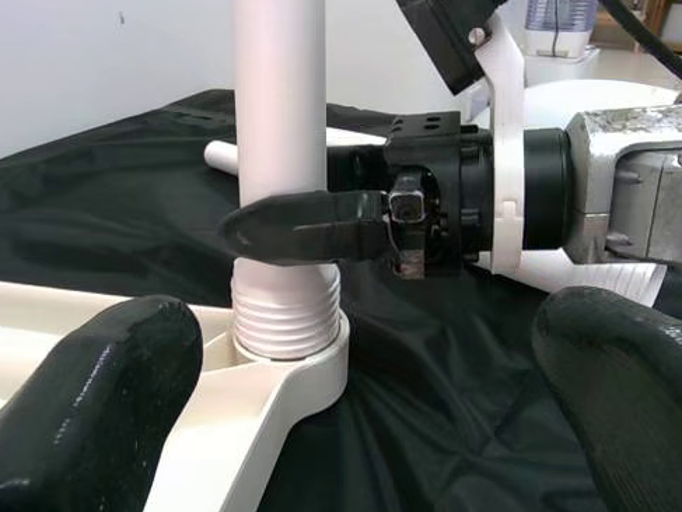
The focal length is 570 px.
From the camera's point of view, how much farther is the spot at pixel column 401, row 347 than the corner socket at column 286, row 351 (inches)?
2.8 inches.

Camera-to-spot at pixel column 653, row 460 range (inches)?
2.8 inches.

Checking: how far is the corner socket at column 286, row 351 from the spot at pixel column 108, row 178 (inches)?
17.4 inches.

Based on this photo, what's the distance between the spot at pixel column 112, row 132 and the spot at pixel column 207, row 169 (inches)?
5.5 inches.

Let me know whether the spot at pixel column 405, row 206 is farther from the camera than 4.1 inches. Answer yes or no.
Yes.

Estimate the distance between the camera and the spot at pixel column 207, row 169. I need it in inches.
25.2 inches.

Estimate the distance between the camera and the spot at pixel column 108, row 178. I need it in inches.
24.5 inches.

